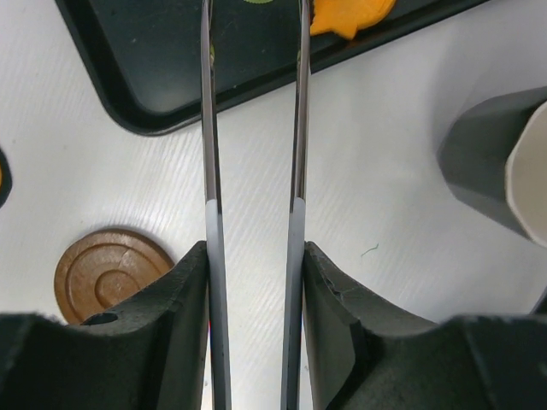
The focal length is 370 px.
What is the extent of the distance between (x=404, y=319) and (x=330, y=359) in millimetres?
18

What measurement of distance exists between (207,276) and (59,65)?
0.825 ft

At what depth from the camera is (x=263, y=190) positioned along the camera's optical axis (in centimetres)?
29.2

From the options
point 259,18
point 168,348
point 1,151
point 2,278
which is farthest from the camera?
point 2,278

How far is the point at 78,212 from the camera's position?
0.301 m

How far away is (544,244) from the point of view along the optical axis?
178 millimetres

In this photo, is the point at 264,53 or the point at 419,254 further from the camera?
the point at 419,254

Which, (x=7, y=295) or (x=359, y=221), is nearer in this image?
(x=359, y=221)

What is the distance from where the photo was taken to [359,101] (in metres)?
0.275

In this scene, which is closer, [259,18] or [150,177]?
[259,18]

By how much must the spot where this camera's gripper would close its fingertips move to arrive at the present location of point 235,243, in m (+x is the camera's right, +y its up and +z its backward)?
(-0.024, -0.014, -0.153)

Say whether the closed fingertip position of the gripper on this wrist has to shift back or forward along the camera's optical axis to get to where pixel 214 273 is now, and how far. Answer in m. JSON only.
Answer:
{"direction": "back", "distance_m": 0.024}

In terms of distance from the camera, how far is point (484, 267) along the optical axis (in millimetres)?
298

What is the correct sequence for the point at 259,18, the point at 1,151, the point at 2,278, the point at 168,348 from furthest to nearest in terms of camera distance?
the point at 2,278
the point at 1,151
the point at 259,18
the point at 168,348

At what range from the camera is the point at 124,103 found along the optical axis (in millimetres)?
272

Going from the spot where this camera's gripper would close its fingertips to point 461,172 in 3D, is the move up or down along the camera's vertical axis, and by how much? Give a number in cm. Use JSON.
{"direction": "up", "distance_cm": 3.6}

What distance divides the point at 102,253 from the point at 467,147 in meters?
0.275

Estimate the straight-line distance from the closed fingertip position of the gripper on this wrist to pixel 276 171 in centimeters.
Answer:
14.6

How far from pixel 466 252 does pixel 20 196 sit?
36.7 centimetres

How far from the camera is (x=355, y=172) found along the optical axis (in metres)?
0.286

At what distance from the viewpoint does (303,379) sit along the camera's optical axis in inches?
12.77

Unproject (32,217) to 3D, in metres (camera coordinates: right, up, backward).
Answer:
(-0.204, -0.011, -0.304)

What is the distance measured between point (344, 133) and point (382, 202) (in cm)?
6.2

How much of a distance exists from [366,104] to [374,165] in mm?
46

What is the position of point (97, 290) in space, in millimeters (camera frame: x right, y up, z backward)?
(-151, -73, -308)

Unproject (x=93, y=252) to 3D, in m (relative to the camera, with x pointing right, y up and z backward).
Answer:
(-0.149, -0.039, -0.299)

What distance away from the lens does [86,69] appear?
254 millimetres
